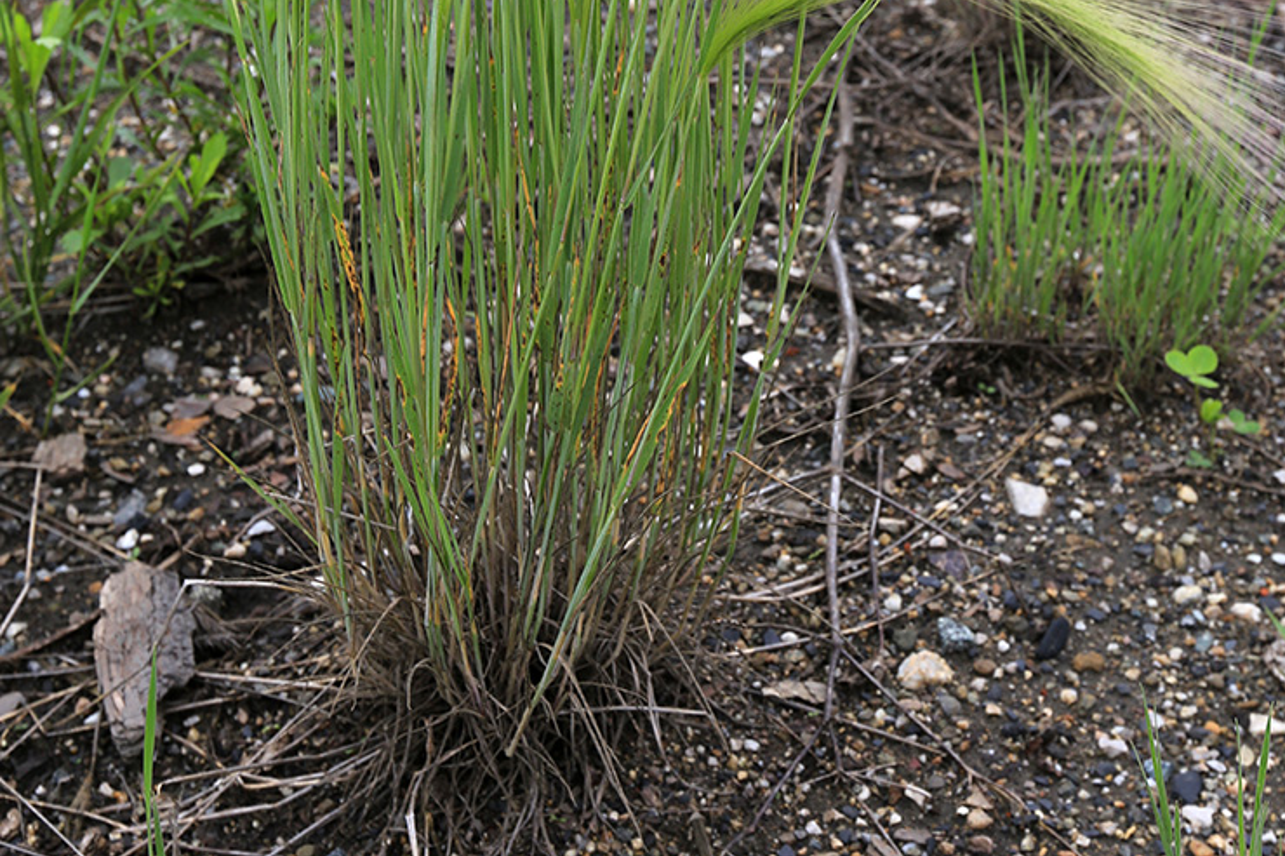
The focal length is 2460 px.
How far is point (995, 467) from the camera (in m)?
0.98
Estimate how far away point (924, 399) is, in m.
1.01
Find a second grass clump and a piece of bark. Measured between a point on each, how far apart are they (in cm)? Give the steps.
Second grass clump: at (1124, 237), depth: about 99.6 cm
Piece of bark: at (134, 644), depth: about 86.6 cm
Offset across the image: about 39.3 cm
Depth offset = 99.6 - 86.6 = 13.0 cm
Distance = sqrt(offset across the image^2 + depth offset^2) = sqrt(39.3^2 + 13.0^2) = 41.4 cm
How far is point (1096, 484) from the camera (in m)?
0.98
